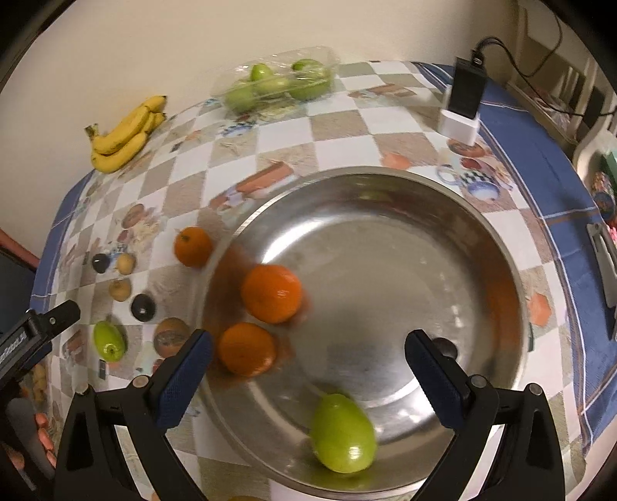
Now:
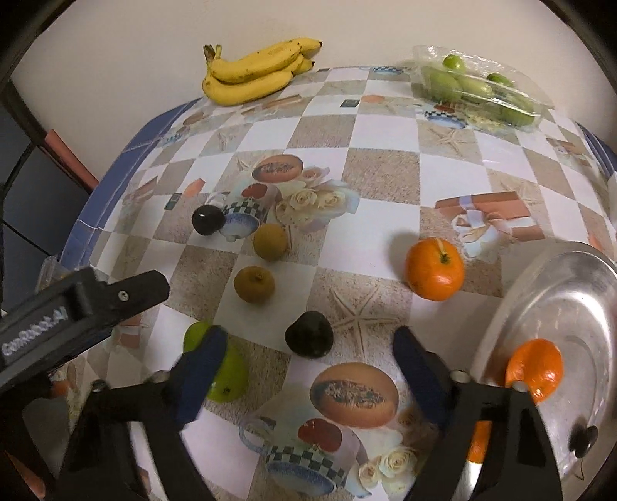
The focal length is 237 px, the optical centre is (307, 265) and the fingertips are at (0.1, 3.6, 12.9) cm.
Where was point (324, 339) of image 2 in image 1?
[147, 308]
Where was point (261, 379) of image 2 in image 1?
[133, 345]
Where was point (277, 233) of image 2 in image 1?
[127, 257]
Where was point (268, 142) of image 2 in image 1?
[129, 198]
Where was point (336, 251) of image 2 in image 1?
[157, 257]
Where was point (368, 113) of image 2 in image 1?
[184, 151]
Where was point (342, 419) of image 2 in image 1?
[168, 356]
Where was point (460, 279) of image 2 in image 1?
[202, 247]
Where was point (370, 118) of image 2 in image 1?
[184, 155]
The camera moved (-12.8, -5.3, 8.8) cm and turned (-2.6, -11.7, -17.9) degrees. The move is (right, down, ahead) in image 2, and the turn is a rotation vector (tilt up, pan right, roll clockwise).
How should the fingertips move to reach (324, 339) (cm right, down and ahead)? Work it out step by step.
In image 1: (147, 308)
Lens distortion: too large to triangulate
Depth ≈ 12.5 cm
Right of the camera ≈ 1.0 cm
Down from the camera ≈ 4.1 cm
From the fingertips = (right, down, depth) − fingertips = (1.0, 4.1, 12.5) − (0.1, 3.6, 12.9) = (0.9, 0.5, -0.4) cm
Between the fingers? yes
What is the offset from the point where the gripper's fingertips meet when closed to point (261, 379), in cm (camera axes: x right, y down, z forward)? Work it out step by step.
In image 1: (133, 345)
Lens distortion: large, but it has little effect on this depth
With the camera's turn undone = (133, 345) rotated by (2.6, 11.7, 17.9) degrees = (187, 282)
Disparity in y = 282 − 379 = -97 px
Pixels from centre = 282 − 265 = 17 px
Depth = (focal length × move down − pixels from centre × move ahead) ÷ disparity = (237 × (-5.3) − 17 × 8.8) ÷ (-97) = (-1256.1 − 149.6) ÷ (-97) = -1405.7 ÷ (-97) = 14.5 cm
Right of the camera ≈ -3.1 cm
Down from the camera ≈ 7.7 cm
From the fingertips = (right, down, depth) − fingertips = (-3.1, 7.7, 14.5) − (0.1, 3.6, 12.9) = (-3.2, 4.1, 1.6) cm
Between the fingers? no
